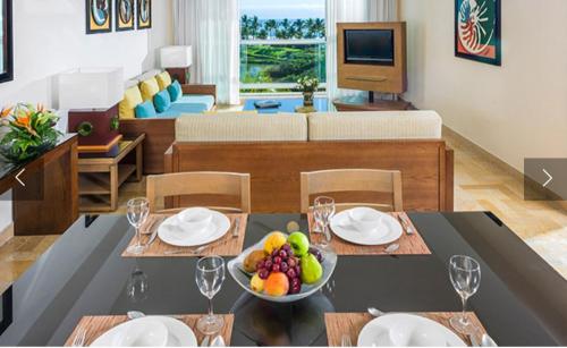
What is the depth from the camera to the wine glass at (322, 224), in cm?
164.2
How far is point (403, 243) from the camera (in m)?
1.562
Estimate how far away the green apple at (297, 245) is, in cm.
127.9
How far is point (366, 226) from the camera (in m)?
1.646
